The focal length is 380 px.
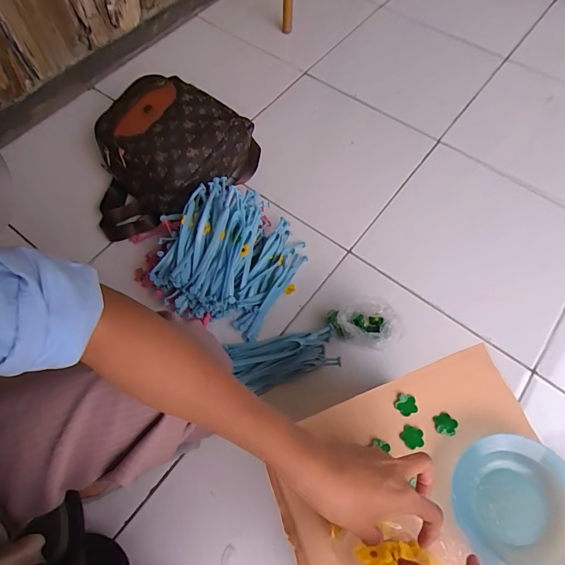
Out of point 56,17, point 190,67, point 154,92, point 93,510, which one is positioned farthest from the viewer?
point 190,67

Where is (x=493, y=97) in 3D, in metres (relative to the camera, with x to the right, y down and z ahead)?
(0.565, -0.496, 1.083)

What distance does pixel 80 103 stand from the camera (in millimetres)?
902

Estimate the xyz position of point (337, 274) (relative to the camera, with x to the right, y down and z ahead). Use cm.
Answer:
(11.2, -1.5, 79.7)

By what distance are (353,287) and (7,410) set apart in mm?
619

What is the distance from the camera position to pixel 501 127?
1156 millimetres

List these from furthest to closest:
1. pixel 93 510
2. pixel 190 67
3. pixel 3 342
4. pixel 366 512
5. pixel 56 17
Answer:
pixel 190 67 → pixel 56 17 → pixel 93 510 → pixel 366 512 → pixel 3 342

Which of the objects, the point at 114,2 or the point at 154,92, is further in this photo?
the point at 114,2

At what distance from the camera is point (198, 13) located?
103.5cm

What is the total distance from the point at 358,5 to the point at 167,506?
4.327 ft

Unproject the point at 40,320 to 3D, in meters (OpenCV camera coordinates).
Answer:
(-0.149, 0.023, 0.225)

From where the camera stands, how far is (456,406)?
0.427 metres

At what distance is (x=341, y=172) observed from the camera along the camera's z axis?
1.010 m

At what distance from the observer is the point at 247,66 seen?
1.040 meters

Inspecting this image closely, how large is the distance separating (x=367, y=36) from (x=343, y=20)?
0.333 feet

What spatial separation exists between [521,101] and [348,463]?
1.183 m

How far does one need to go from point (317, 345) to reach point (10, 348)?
20.28 inches

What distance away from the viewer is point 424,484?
13.85 inches

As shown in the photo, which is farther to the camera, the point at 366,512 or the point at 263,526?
the point at 263,526

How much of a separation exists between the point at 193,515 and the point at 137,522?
0.084 meters

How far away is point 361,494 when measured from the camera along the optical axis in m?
0.289

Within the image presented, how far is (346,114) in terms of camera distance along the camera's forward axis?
97.1 centimetres

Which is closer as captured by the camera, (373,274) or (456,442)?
(456,442)
